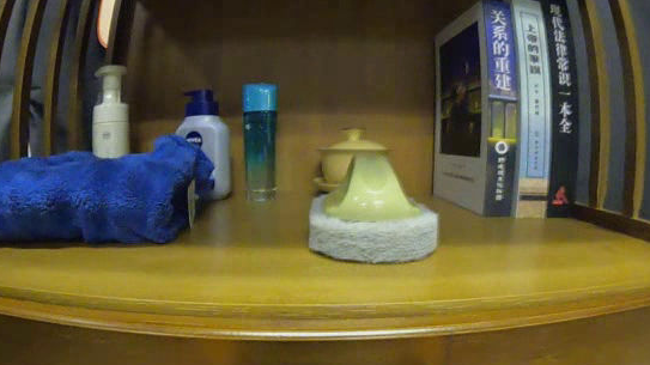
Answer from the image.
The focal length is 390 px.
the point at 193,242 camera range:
244 mm.
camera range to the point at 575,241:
248 mm.
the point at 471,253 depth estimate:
222 mm.
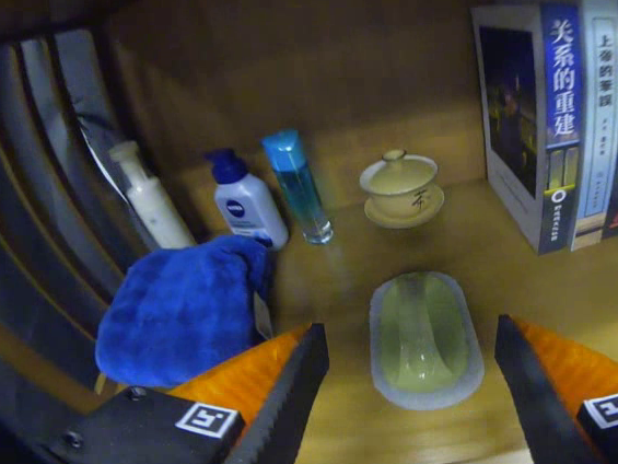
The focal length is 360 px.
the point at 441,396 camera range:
196 mm.
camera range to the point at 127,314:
299 mm.
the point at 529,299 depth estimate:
250 mm.
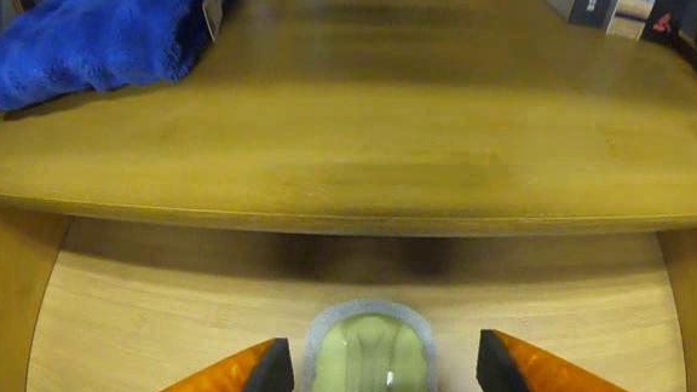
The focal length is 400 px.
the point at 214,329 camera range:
227 mm.
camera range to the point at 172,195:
158 mm.
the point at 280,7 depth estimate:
273 mm.
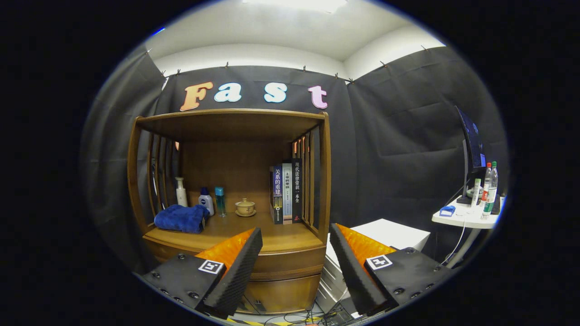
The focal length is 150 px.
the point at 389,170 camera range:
1011 mm.
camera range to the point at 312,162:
461 mm.
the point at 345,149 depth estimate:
1286 mm.
